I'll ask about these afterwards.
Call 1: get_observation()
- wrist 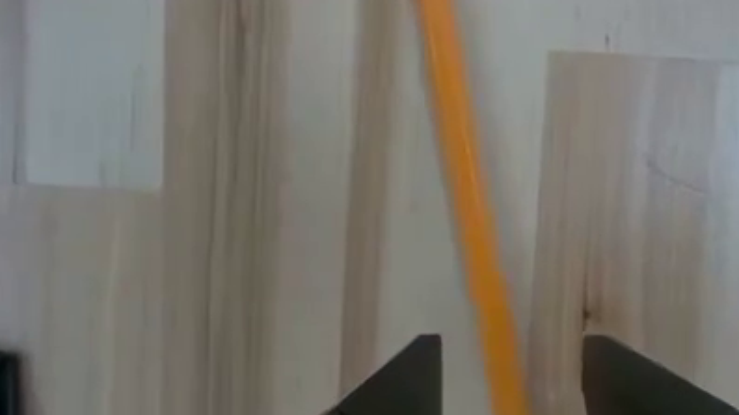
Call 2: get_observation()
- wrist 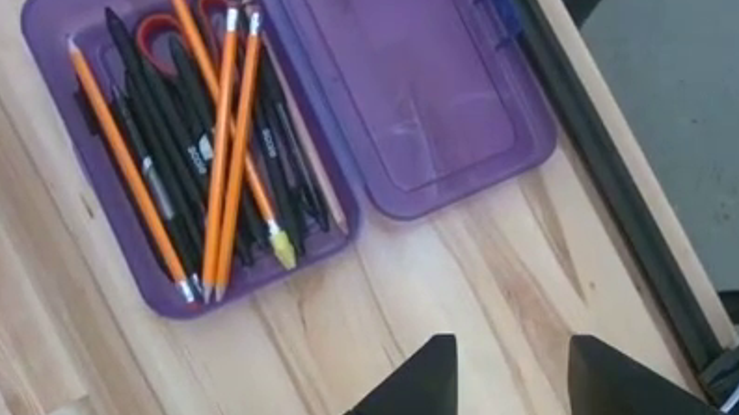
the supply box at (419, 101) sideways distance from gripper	0.039 meters to the left.
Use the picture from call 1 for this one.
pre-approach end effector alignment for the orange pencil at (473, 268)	0.007 meters to the left, then 0.004 meters up.
